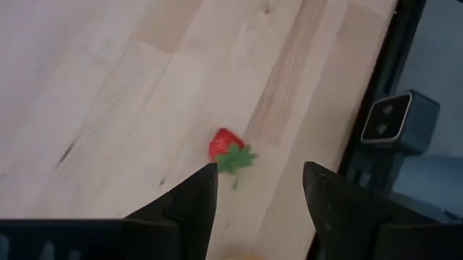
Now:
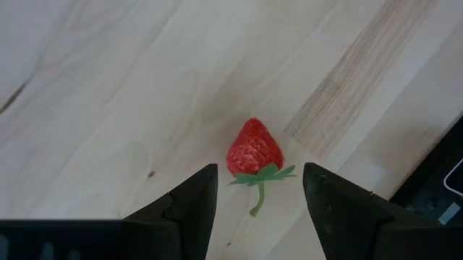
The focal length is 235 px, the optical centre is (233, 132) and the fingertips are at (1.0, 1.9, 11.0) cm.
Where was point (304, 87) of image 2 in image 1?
[249, 104]
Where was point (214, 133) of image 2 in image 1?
[199, 144]
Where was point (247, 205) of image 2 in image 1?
[230, 184]
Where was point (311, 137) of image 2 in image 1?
[264, 133]
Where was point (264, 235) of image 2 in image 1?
[247, 204]
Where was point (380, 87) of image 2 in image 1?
[298, 92]
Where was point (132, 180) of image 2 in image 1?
[149, 189]
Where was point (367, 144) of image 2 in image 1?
[304, 128]
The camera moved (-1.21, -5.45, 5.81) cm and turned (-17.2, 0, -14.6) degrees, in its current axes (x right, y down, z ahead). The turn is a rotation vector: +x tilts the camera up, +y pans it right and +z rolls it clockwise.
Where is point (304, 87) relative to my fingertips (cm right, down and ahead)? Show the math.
In image 1: (249, 104)
Lens distortion: small
Corrected for the turn = (249, 104) rotated by (17.2, 0, 14.6) degrees = (267, 34)
Parallax in y = 34 − 87 = -53 px
Pixels from centre = 34 − 132 = -98 px
Depth = (focal length × move down − pixels from centre × move ahead) ÷ parallax = (235 × (-5.45) − (-98) × 5.81) ÷ (-53) = (-1280.75 − (-569.38)) ÷ (-53) = -711.37 ÷ (-53) = 13.4 cm
Right of the camera = (x − centre x) × depth ÷ focal length = (304 − 233) × 13.4 ÷ 235 = 4.0 cm
Down from the camera = (y − centre y) × depth ÷ focal length = (87 − 132) × 13.4 ÷ 235 = -2.6 cm
Offset = (right, down, depth) − fingertips = (4.0, -2.6, 13.4) − (1.0, 1.9, 11.0) = (3.0, -4.5, 2.4) cm
Between the fingers? no
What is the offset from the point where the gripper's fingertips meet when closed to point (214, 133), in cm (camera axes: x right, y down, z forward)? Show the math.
In image 1: (199, 144)
Lens distortion: small
Corrected for the turn = (199, 144) rotated by (17.2, 0, 14.6) degrees = (205, 64)
Parallax in y = 64 − 133 = -69 px
Pixels from centre = 64 − 132 = -68 px
Depth = (focal length × move down − pixels from centre × move ahead) ÷ parallax = (235 × (-5.45) − (-68) × 5.81) ÷ (-69) = (-1280.75 − (-395.08)) ÷ (-69) = -885.67 ÷ (-69) = 12.8 cm
Right of the camera = (x − centre x) × depth ÷ focal length = (214 − 233) × 12.8 ÷ 235 = -1.0 cm
Down from the camera = (y − centre y) × depth ÷ focal length = (133 − 132) × 12.8 ÷ 235 = 0.1 cm
Offset = (right, down, depth) − fingertips = (-1.0, 0.1, 12.8) − (1.0, 1.9, 11.0) = (-2.0, -1.8, 1.8) cm
Between the fingers? no
